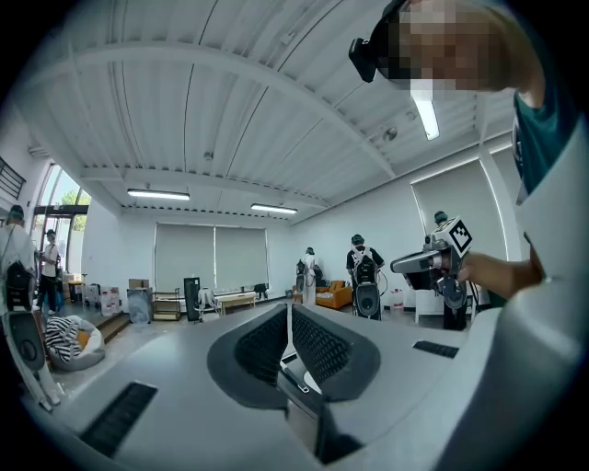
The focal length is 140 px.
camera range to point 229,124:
1.39 metres.
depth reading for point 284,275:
4.89 metres.
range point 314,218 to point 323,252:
1.21 metres.
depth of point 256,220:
4.70 metres.
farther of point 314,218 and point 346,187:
Point 314,218.
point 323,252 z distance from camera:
4.32 metres.
